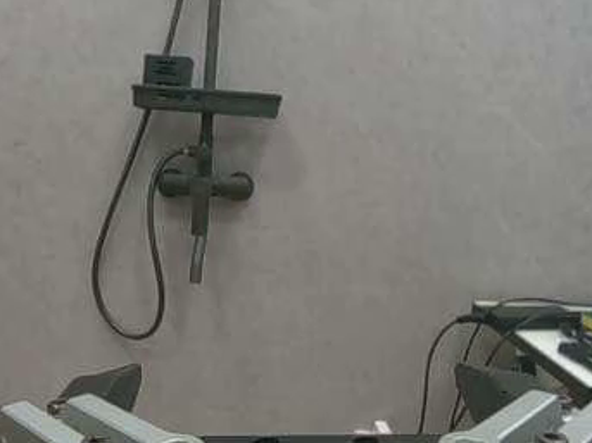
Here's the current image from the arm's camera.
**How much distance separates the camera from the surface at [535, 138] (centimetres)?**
142.8

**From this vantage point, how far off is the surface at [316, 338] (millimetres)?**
1447

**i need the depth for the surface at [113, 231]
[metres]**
1.395

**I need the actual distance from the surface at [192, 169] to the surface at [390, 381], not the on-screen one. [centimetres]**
61.4

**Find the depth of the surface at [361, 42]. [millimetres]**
1383

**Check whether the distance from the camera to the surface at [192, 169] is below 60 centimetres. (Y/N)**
N

